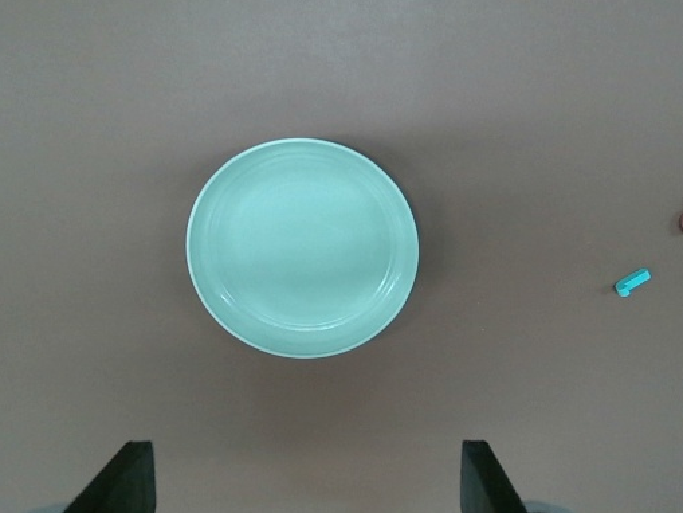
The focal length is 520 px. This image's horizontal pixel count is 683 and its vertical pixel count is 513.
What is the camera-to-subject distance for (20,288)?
0.479 m

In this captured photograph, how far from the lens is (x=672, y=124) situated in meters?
0.433

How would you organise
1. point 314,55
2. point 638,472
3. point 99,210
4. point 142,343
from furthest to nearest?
point 638,472 → point 142,343 → point 99,210 → point 314,55

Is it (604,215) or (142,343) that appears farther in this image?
(142,343)

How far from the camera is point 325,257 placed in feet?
1.519

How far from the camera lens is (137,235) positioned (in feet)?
1.522

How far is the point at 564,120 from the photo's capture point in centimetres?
43.2

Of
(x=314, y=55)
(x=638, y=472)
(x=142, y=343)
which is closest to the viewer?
(x=314, y=55)

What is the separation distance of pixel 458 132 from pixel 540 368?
24.2cm

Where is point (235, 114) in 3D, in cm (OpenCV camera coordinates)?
(-8.8, -11.8, 43.2)

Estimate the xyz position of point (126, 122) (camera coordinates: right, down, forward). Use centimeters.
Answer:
(-18.0, -11.2, 43.4)

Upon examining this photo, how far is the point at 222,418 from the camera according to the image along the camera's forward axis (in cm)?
52.1

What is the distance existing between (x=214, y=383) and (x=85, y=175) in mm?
226

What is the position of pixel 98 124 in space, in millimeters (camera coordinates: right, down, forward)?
(-204, -111, 435)

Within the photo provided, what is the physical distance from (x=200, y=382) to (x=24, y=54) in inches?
12.73

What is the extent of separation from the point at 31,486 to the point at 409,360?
1.388 feet

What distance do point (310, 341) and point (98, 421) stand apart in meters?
0.239

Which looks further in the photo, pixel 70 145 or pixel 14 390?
pixel 14 390

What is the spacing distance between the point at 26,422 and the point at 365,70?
0.477m

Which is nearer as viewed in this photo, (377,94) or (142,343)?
(377,94)

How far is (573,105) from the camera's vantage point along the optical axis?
0.428 m

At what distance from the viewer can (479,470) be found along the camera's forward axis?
0.130 meters

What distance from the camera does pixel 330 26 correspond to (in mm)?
411
